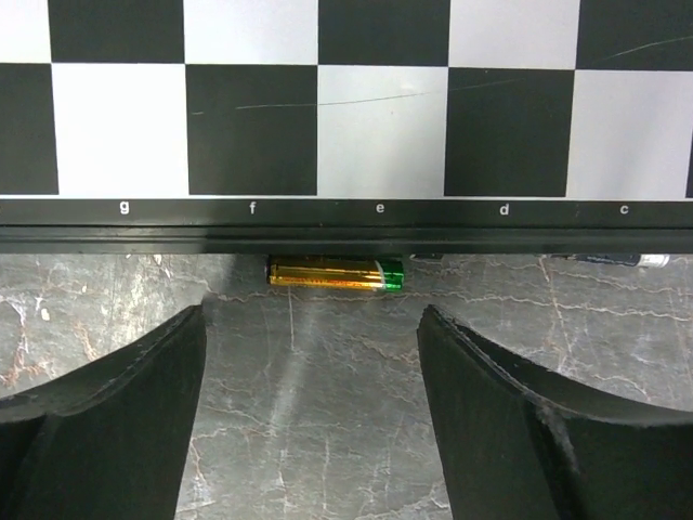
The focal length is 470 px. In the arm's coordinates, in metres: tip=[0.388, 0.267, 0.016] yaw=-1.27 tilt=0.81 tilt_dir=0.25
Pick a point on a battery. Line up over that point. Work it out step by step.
Battery: at (295, 271)
Spot straight below the gripper: (311, 311)
Gap right in the picture ≈ -0.005 m
Gap up in the picture ≈ 0.014 m
Picture right, in the arm's axes = (cos(yaw), sin(yaw)) = (cos(-1.27), sin(-1.27)) = (0.296, -0.955)
Picture up, in the arm's axes = (-sin(yaw), cos(yaw)) = (0.955, 0.296)
Move = gap right · picture right + gap up · picture up = -0.005 · (0.296, -0.955) + 0.014 · (0.955, 0.296) = (0.012, 0.009) m
Target = tip + move = (0.388, 0.267) + (0.012, 0.009) = (0.400, 0.276) m
Length of the move = √(0.012² + 0.009²) = 0.015 m
Lined up before the move (within 0.02 m)? 0.015 < 0.02, so yes
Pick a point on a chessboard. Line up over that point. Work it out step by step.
Chessboard: at (193, 113)
Spot straight below the gripper: (311, 311)
Gap right in the picture ≈ -0.033 m
Gap up in the picture ≈ 0.058 m
Picture right, in the arm's axes = (cos(yaw), sin(yaw)) = (cos(-1.27), sin(-1.27)) = (0.296, -0.955)
Picture up, in the arm's axes = (-sin(yaw), cos(yaw)) = (0.955, 0.296)
Move = gap right · picture right + gap up · picture up = -0.033 · (0.296, -0.955) + 0.058 · (0.955, 0.296) = (0.046, 0.049) m
Target = tip + move = (0.388, 0.267) + (0.046, 0.049) = (0.434, 0.316) m
Length of the move = √(0.046² + 0.049²) = 0.067 m
Lined up before the move (within 0.02 m)? 0.067 ≥ 0.02, so no
